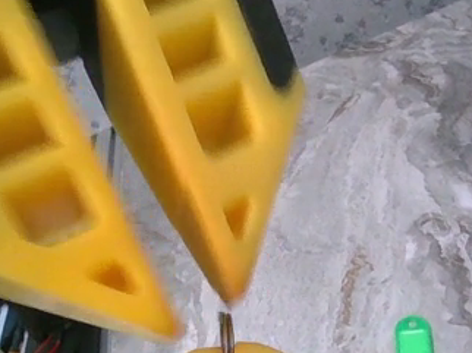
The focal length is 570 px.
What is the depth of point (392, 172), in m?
0.497
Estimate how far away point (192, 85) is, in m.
0.094
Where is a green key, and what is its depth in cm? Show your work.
Pixel: (414, 331)
Opposite edges: (396, 346), (433, 346)
Apparent size = 433 - 396 = 37 px
Actual size: about 2.2 cm
Distance = focal length * actual size / apparent size = 570 * 2.2 / 37 = 33.9 cm
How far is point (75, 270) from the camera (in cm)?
8.5
